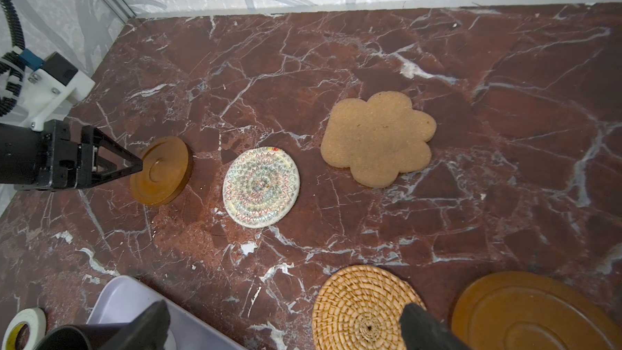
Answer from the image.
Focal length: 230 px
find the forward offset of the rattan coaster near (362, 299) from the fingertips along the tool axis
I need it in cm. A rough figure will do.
about 9 cm
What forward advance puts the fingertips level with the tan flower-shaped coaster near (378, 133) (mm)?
about 208 mm
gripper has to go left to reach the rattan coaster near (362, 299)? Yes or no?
no
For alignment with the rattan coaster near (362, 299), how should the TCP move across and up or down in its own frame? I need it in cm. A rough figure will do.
right 8 cm / down 11 cm
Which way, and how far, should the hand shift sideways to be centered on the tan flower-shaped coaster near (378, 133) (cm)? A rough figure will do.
right 12 cm
